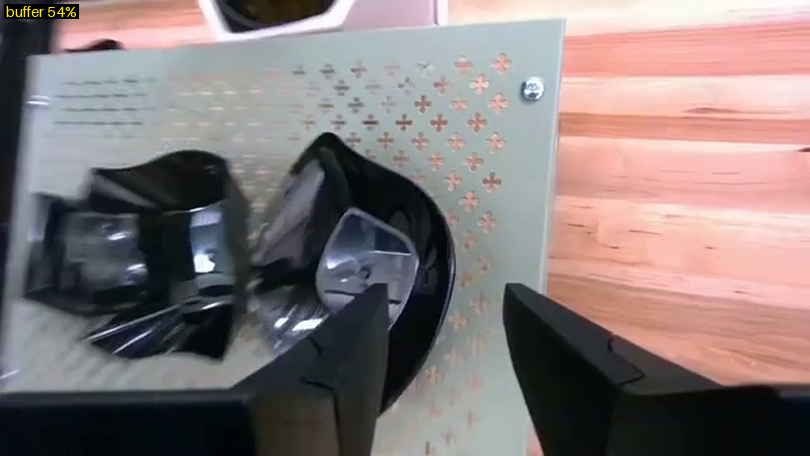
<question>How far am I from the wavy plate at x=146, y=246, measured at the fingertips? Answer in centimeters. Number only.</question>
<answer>17.3</answer>
